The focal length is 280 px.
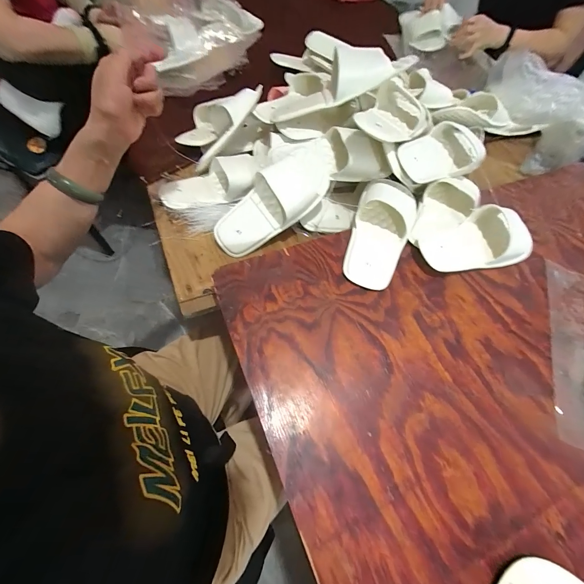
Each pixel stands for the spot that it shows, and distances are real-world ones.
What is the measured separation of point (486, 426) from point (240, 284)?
0.38 meters

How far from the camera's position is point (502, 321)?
1.403 feet

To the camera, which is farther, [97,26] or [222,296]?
[97,26]

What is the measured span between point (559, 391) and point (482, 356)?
10.6 cm

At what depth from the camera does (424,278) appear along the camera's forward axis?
0.46 meters

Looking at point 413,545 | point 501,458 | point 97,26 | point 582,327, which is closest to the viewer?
point 413,545

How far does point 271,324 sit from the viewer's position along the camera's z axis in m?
0.39

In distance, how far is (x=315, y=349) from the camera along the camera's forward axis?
0.38 meters

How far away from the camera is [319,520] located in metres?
0.29

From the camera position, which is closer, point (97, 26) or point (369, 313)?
point (369, 313)

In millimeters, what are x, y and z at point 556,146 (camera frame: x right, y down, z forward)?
(631, -347, 659)

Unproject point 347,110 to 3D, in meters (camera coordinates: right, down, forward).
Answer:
(0.108, -0.355, 0.540)

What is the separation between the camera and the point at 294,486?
0.30 meters

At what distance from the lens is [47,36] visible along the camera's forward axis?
2.057 feet

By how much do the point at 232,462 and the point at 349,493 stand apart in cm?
21.5

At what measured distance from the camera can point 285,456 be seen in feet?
1.03

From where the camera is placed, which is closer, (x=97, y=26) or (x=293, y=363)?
(x=293, y=363)

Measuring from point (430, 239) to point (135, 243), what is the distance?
48.59 inches

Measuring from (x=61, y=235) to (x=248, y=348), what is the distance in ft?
1.03

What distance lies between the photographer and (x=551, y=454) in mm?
343

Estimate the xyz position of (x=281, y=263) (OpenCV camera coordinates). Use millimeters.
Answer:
(-16, -45, 443)

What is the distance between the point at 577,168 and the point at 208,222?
0.86 metres

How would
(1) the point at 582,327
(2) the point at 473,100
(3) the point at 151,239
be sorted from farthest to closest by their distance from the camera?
(3) the point at 151,239
(2) the point at 473,100
(1) the point at 582,327
